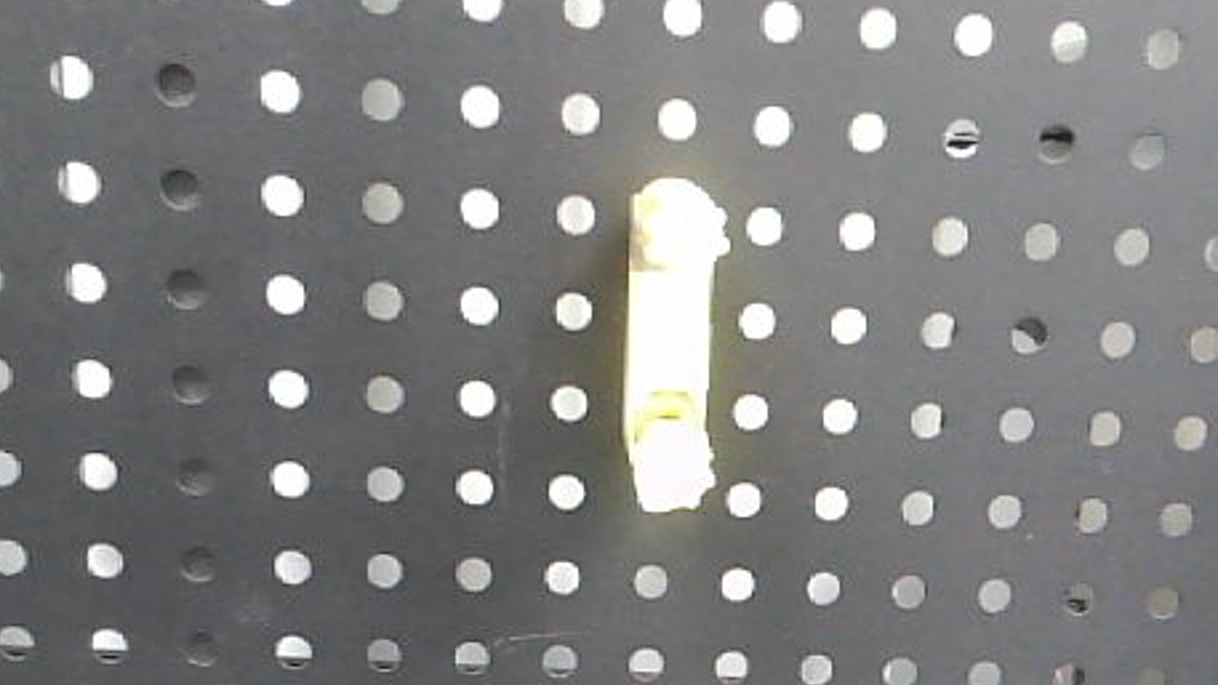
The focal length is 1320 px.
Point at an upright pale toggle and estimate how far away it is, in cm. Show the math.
Location: (667, 342)
Opposite edges: (666, 513), (680, 180)
Apparent size = √((680 − 666)² + (513 − 180)²) = 333 px
True size ≈ 5.6 cm
Depth = focal length × true size / apparent size = 1320 × 5.6 / 333 = 22.2 cm
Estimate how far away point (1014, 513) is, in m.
0.243
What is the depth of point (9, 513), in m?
0.231
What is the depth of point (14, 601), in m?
0.235
